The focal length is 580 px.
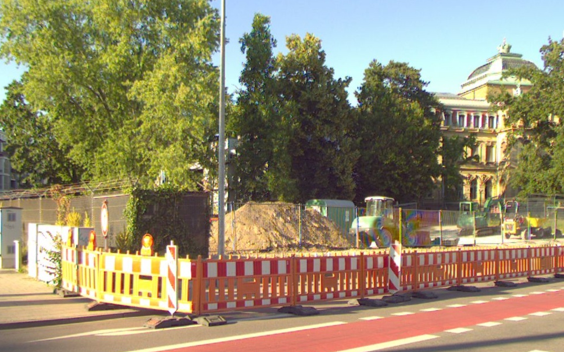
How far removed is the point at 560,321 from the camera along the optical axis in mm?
9828

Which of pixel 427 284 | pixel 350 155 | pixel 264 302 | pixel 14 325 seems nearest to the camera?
pixel 14 325

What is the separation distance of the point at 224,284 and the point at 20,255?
24.7 ft

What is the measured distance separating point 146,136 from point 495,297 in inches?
1272

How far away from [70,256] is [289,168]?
142 feet

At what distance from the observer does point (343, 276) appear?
1687 centimetres

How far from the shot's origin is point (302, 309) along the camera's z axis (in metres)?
10.8

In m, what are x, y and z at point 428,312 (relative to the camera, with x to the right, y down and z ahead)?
(2.72, 2.47, 10.85)

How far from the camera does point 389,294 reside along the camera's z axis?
13.1 meters

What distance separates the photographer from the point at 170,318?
30.3 ft

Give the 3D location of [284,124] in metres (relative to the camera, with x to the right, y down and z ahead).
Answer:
(0.10, -3.94, 47.17)

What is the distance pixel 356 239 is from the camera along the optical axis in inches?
1082

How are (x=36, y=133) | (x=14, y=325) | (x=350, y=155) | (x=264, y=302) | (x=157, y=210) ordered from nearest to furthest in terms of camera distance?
(x=14, y=325)
(x=264, y=302)
(x=157, y=210)
(x=36, y=133)
(x=350, y=155)

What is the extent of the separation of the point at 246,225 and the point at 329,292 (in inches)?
492

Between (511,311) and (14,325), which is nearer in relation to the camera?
(14,325)

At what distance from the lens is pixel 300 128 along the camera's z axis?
50907 mm

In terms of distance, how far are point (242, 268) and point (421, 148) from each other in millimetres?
44733

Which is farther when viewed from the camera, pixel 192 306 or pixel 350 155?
pixel 350 155

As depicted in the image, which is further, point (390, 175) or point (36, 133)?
point (390, 175)

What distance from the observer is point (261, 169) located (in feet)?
159

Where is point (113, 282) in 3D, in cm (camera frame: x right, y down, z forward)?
(-375, 227, 1246)

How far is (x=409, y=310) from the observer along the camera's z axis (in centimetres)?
1114

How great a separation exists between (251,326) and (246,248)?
45.5 feet
